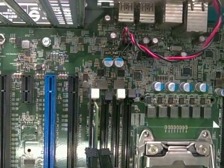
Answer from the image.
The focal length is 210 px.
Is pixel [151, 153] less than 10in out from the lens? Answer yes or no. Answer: yes
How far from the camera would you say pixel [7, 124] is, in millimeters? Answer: 183mm, roughly.
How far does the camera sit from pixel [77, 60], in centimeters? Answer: The camera is 19.1cm from pixel [77, 60].
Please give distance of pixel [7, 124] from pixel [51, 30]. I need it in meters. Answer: Close to 0.094m.
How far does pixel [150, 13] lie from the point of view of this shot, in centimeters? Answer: 18.2cm.
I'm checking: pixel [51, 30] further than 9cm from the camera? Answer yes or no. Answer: yes
